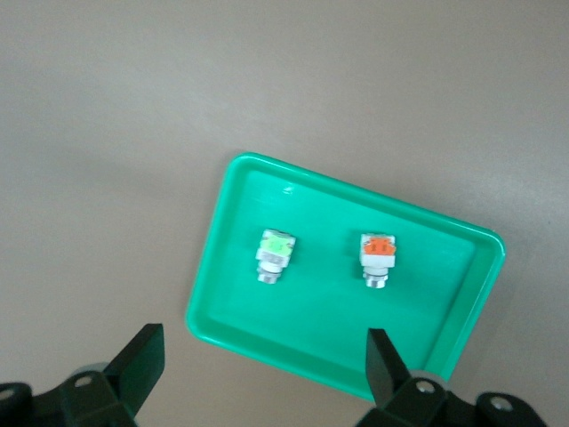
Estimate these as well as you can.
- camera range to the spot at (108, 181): 44.6 centimetres
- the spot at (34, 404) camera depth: 10.2 centimetres
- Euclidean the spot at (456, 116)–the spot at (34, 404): 43.1 centimetres
